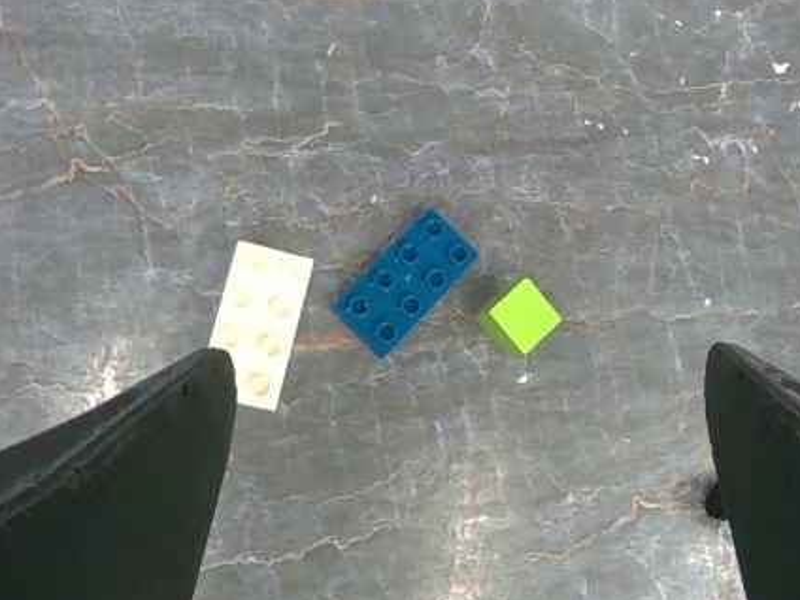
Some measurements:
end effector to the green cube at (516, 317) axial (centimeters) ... 13
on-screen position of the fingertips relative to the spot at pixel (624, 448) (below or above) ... above
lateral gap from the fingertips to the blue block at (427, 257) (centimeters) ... left: 2
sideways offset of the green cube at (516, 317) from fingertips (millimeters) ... right: 20
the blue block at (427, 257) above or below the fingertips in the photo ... above
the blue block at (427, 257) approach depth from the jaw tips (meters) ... 0.15
